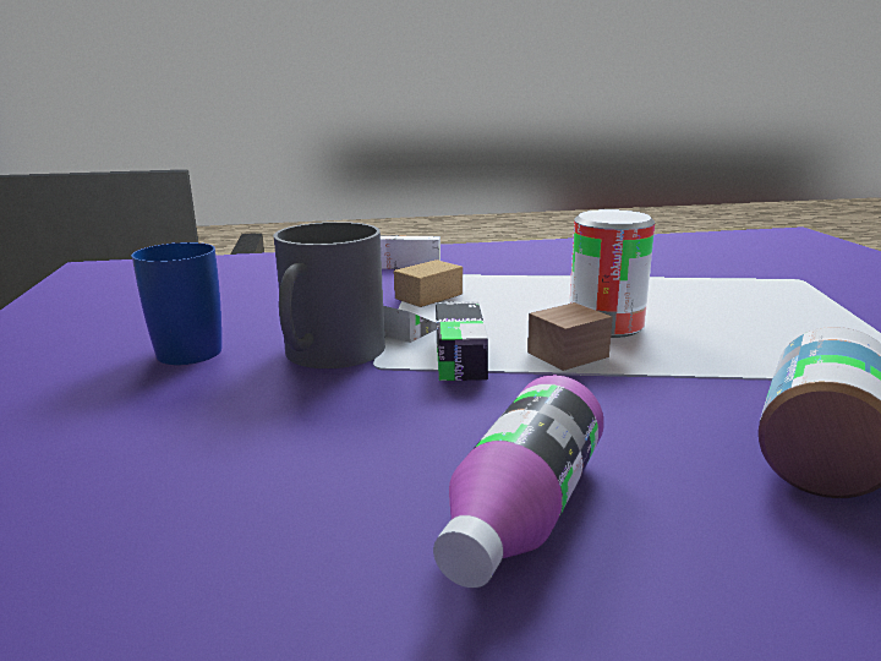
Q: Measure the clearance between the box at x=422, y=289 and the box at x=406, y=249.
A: 3.3 inches.
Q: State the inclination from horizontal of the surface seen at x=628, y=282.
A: 90 deg.
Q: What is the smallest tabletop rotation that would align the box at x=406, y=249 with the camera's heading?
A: 84 deg.
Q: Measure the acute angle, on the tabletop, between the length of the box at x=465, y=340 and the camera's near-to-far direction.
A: 1 deg.
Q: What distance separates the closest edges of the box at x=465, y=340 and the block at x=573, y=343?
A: 1.6 inches.
